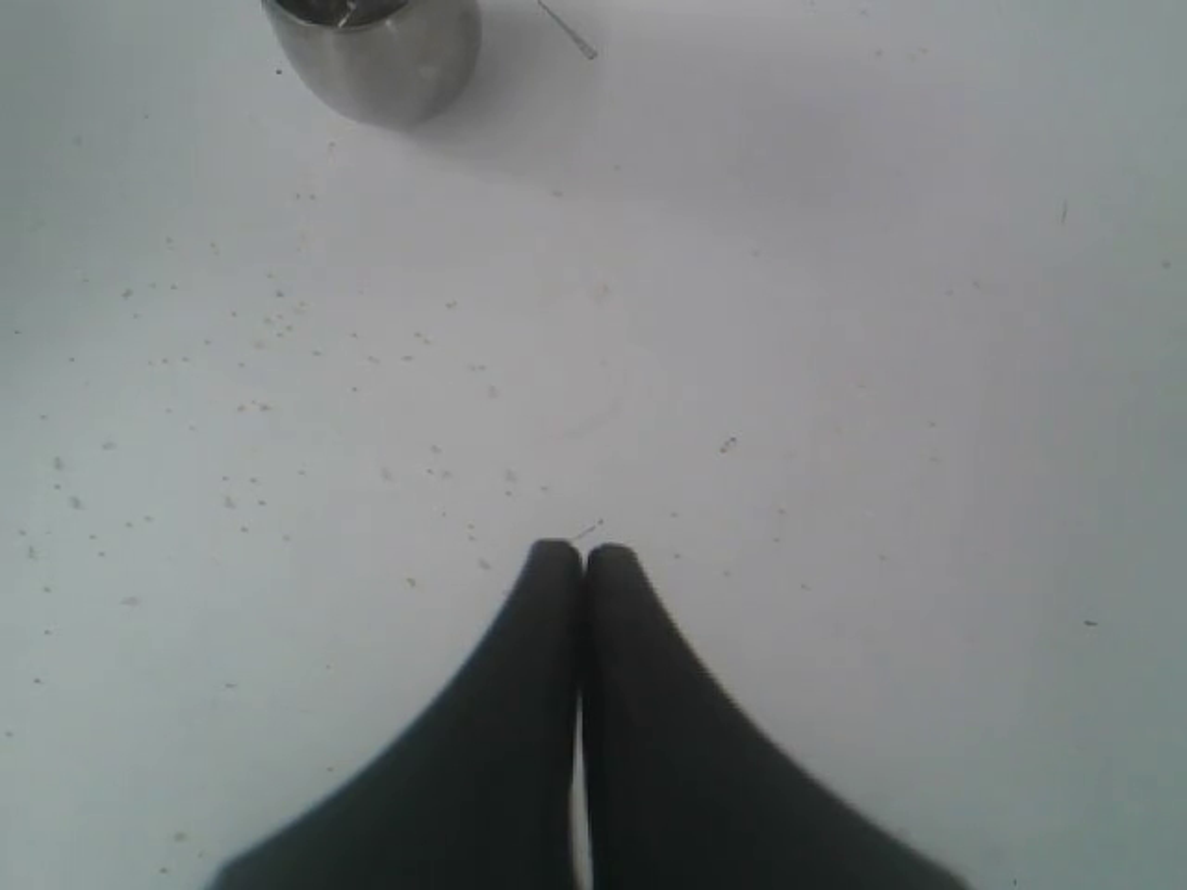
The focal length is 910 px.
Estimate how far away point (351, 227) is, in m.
0.396
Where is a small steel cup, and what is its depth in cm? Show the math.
Position in the image: (384, 63)
Opposite edges: (292, 64), (473, 64)
Apparent span = 473 − 292 = 181 px
Actual span ≈ 7.3 cm
Depth = focal length × actual span / apparent span = 910 × 7.3 / 181 = 36.7 cm
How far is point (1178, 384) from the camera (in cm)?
36.0
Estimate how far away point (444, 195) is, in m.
0.397
